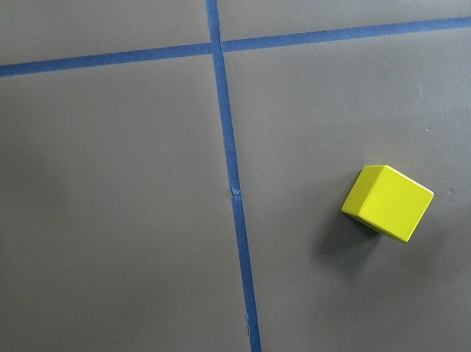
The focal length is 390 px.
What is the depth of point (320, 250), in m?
0.36
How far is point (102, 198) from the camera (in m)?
0.35
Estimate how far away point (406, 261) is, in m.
0.37
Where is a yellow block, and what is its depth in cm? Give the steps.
Position in the image: (386, 200)
Opposite edges: (355, 183), (420, 218)
Apparent size = sqrt((420 - 355)**2 + (218 - 183)**2) = 74 px
Physical size ~ 6.2 cm
Distance = focal length * physical size / apparent size = 390 * 6.2 / 74 = 32.7 cm
